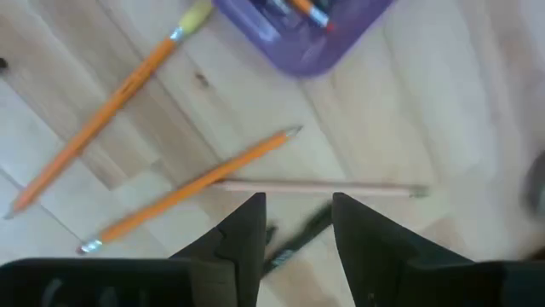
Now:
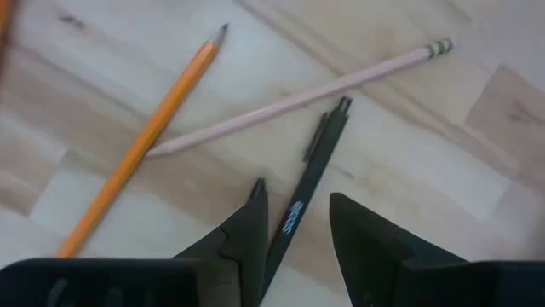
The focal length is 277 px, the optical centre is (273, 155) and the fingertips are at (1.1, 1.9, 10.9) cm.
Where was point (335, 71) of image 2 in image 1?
[352, 181]
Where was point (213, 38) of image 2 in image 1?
[289, 133]
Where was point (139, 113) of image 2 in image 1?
[218, 157]
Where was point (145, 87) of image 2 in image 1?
[230, 142]
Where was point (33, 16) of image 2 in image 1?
[178, 66]
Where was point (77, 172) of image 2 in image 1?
[157, 175]
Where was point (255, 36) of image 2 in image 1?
[315, 140]
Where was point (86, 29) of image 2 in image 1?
[209, 88]
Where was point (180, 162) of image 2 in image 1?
[230, 197]
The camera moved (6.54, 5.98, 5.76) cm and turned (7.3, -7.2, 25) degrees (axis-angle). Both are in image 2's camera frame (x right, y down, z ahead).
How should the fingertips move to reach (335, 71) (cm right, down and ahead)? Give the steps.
Match in image 1: (352, 181)
Lens distortion: small
Corrected for the turn = (352, 181) rotated by (-7.3, 7.2, -25) degrees = (403, 172)
Parallax in y = 172 - 71 = 101 px
Pixels from centre = 172 - 155 = 17 px
Depth = (focal length · move down - pixels from centre · move ahead) / parallax = (277 · 5.98 - 17 · 5.76) / 101 = (1656.46 - 97.92) / 101 = 1558.54 / 101 = 15.4 cm
Right of the camera = (x - centre x) · depth / focal length = (335 - 273) · 15.4 / 277 = 3.4 cm
Down from the camera = (y - centre y) · depth / focal length = (71 - 155) · 15.4 / 277 = -4.7 cm
From the fingertips = (right, down, depth) - fingertips = (3.4, -4.7, 15.4) - (1.1, 1.9, 10.9) = (2.3, -6.6, 4.5) cm
Is that point where the fingertips would close? no
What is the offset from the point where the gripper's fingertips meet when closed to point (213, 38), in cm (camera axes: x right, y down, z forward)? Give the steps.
Match in image 1: (289, 133)
Lens distortion: small
Corrected for the turn = (289, 133) rotated by (-7.3, 7.2, -25) degrees = (320, 155)
Parallax in y = 155 - 38 = 117 px
Pixels from centre = 155 - 155 = 0 px
Depth = (focal length · move down - pixels from centre · move ahead) / parallax = (277 · 5.98 - 0 · 5.76) / 117 = (1656.46 - 0) / 117 = 1656.46 / 117 = 14.2 cm
Right of the camera = (x - centre x) · depth / focal length = (213 - 273) · 14.2 / 277 = -3.1 cm
Down from the camera = (y - centre y) · depth / focal length = (38 - 155) · 14.2 / 277 = -6.0 cm
From the fingertips = (right, down, depth) - fingertips = (-3.1, -6.0, 14.2) - (1.1, 1.9, 10.9) = (-4.2, -7.9, 3.3) cm
Is that point where the fingertips would close? no
